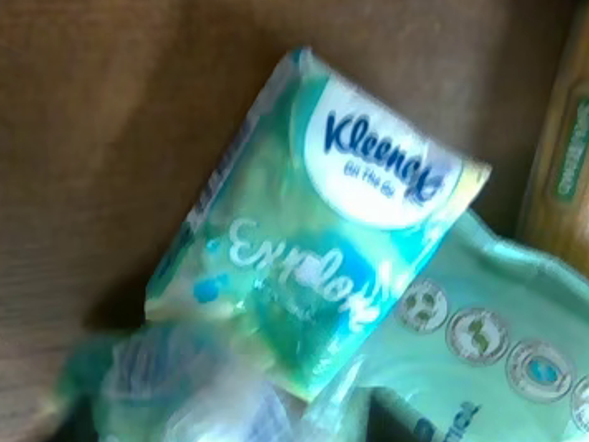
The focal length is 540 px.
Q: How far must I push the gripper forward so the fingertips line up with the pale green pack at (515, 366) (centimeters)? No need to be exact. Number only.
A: 3
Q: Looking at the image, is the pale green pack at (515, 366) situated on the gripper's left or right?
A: right
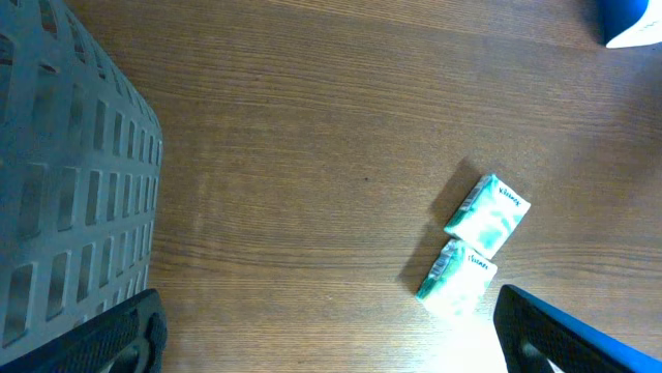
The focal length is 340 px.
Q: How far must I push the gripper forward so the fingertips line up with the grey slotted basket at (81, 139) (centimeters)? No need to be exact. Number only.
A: 7
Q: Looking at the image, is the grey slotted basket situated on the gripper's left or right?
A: left
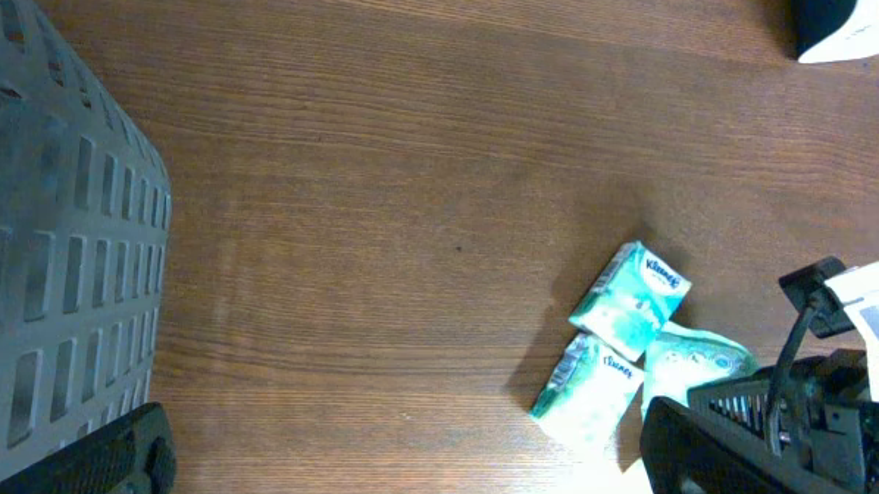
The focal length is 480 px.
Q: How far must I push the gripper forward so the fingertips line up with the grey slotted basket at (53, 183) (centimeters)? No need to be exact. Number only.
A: 7
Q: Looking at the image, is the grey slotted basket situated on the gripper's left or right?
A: left
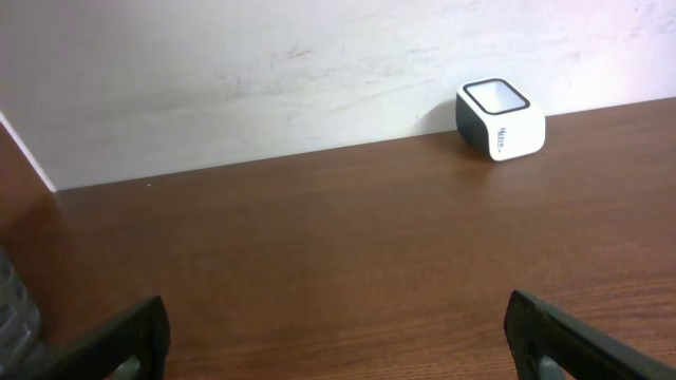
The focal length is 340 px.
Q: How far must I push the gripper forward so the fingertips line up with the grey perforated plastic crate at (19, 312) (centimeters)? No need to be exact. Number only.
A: 17
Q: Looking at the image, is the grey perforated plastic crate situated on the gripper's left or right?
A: left
